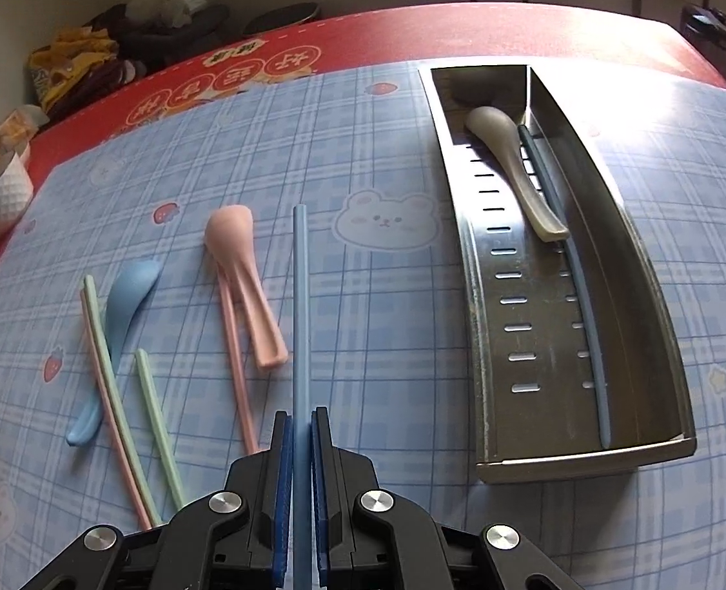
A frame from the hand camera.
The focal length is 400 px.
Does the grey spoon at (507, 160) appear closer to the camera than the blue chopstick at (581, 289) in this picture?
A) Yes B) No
B) No

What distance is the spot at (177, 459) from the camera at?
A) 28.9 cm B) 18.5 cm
B) 18.5 cm

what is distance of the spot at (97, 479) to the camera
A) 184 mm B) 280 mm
A) 184 mm

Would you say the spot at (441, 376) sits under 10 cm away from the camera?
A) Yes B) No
B) No

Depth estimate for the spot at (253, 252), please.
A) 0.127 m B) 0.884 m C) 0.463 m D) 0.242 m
D) 0.242 m

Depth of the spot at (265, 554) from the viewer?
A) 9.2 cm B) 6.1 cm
B) 6.1 cm

